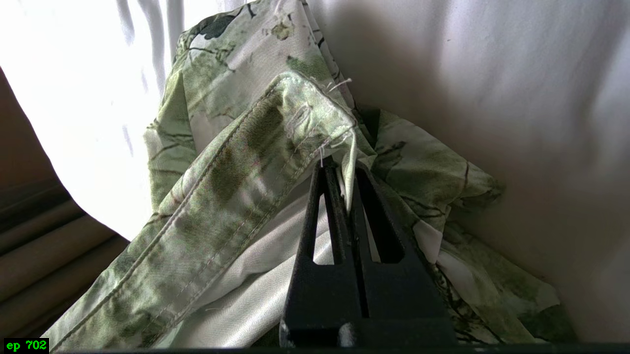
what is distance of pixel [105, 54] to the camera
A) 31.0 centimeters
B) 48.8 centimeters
A) 31.0 centimeters
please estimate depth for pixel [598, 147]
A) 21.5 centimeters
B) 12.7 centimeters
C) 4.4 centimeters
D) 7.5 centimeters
B) 12.7 centimeters
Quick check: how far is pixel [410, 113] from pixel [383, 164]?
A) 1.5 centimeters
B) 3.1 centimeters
B) 3.1 centimeters
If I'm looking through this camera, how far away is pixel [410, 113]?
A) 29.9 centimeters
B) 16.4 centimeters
B) 16.4 centimeters
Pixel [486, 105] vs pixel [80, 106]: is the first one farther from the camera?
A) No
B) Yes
A) No
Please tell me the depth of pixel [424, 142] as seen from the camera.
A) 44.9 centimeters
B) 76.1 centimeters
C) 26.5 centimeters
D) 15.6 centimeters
D) 15.6 centimeters
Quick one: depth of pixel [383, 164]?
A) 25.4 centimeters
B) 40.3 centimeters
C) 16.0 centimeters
C) 16.0 centimeters
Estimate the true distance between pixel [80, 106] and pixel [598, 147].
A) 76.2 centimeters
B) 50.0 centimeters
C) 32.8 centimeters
B) 50.0 centimeters
